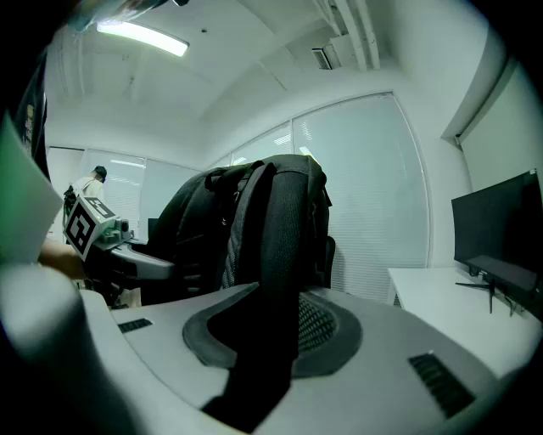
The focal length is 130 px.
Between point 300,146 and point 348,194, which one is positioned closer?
point 348,194

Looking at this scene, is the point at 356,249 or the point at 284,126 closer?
the point at 356,249

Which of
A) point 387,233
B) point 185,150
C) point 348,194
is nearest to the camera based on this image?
point 387,233

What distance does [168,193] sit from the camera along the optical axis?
2.258 meters

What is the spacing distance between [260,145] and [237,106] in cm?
103.6

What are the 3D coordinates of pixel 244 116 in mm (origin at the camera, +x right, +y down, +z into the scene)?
(-499, -1779, 1914)

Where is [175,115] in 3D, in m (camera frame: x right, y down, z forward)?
(-1.917, -1.982, 1.756)

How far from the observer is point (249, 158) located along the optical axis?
1.799 meters

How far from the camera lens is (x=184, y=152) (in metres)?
2.389

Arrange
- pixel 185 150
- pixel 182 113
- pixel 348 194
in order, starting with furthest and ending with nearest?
pixel 185 150 → pixel 182 113 → pixel 348 194

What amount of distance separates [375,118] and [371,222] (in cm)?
100.7

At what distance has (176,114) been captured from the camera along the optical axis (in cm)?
174.8

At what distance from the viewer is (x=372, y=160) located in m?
0.903

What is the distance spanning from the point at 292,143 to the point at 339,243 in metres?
1.210

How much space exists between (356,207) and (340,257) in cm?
45.1

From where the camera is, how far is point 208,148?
266.2cm

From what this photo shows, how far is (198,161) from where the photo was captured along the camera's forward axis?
8.688 ft

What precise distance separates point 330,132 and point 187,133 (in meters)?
2.874

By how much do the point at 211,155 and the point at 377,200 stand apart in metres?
2.987

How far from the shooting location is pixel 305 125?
1295mm

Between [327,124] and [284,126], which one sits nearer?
[327,124]

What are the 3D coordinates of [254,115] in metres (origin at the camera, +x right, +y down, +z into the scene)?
(-0.294, -1.657, 1.777)

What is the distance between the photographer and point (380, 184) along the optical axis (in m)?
0.866
